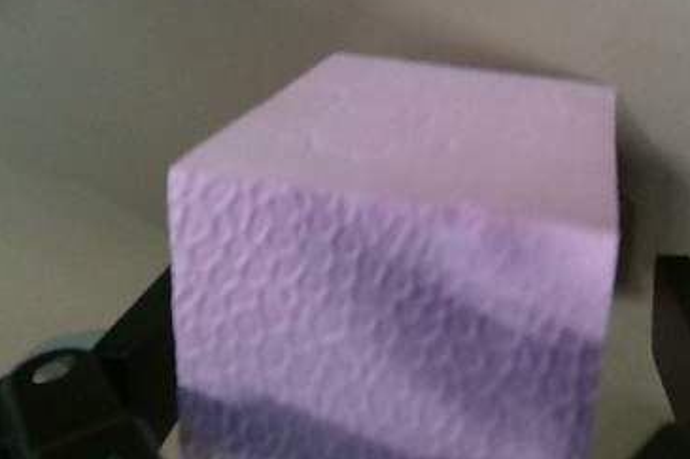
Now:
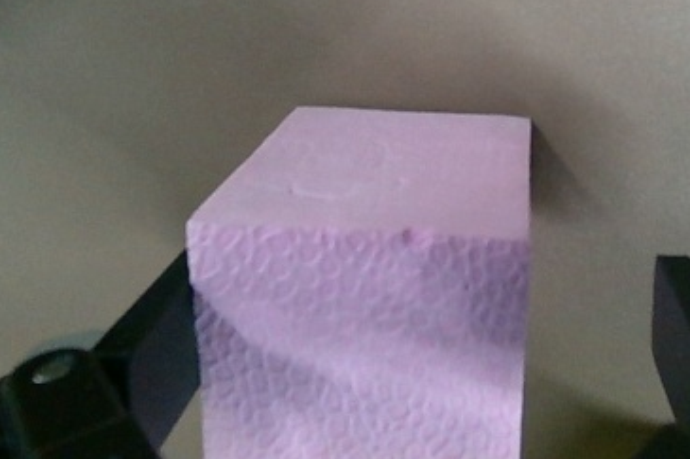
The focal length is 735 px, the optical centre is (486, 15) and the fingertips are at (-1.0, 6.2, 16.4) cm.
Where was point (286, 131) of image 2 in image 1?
[315, 78]
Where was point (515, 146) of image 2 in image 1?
[596, 115]
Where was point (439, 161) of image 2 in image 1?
[500, 125]
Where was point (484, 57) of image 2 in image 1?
[558, 15]
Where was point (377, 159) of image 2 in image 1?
[422, 117]
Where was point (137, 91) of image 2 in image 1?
[149, 67]
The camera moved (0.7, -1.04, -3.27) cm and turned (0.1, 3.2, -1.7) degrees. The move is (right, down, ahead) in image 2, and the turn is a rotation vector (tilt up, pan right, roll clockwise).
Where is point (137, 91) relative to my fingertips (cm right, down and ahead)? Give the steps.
In image 1: (149, 67)
Lens distortion: small
With the camera's turn undone = (149, 67) rotated by (-0.1, -3.2, 1.7) degrees = (96, 59)
Disparity in x = 96 - 137 = -41 px
Pixels from centre = 96 - 486 = -390 px
Depth = (focal length * move right - pixels from centre * move ahead) / disparity = (735 * 0.7 - (-390) * (-3.27)) / (-41) = (514.5 - 1275.3) / (-41) = -760.8 / (-41) = 18.6 cm
Right of the camera = (x - centre x) * depth / focal length = (137 - 486) * 18.6 / 735 = -8.8 cm
Down from the camera = (y - centre y) * depth / focal length = (91 - 15) * 18.6 / 735 = 1.9 cm
From the fingertips = (right, down, depth) - fingertips = (-8.8, 1.9, 18.6) - (-1.0, 6.2, 16.4) = (-7.8, -4.3, 2.2) cm
Would closing now pinch that exact spot? no
